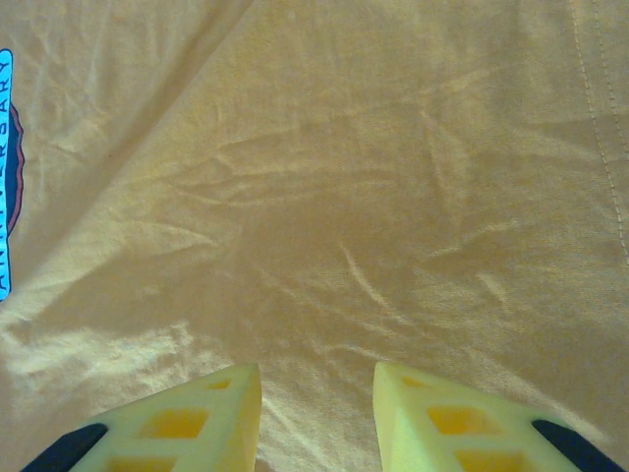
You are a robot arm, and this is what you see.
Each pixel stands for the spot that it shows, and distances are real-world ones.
Q1. Please give distance of the spot at (279, 435) from the spot at (352, 53).
A1. 162 mm.

Q2. Please give distance of the spot at (82, 302) from the spot at (620, 342).
A2. 238 mm.

Q3. Please give distance of the spot at (96, 223) from the spot at (242, 227).
A3. 92 mm.

Q4. Which is the closer of the two, the spot at (279, 435) or the spot at (96, 223)?
A4. The spot at (279, 435).

Q5. Do you think the spot at (352, 53) or the spot at (620, 342) is closer to the camera?
A5. The spot at (620, 342).

Q6. what is distance of the spot at (242, 227) to the camera
A6. 176 mm.

